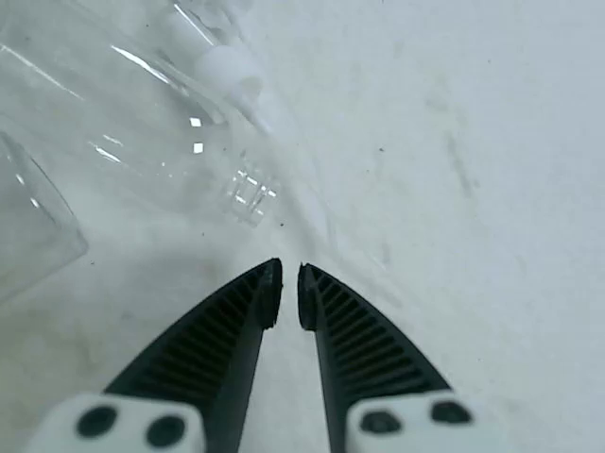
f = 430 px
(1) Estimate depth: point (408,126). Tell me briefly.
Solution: The z-distance from the camera to point (408,126) is 7.7 inches.
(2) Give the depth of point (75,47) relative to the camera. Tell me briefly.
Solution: In this image, the depth of point (75,47) is roughly 6.6 inches.
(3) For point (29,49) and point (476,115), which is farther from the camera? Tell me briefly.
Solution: Of the pair point (29,49) and point (476,115), the one farther out is point (476,115).
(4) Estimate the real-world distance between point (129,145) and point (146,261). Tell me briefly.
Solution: The real-world distance between point (129,145) and point (146,261) is approximately 1.8 inches.
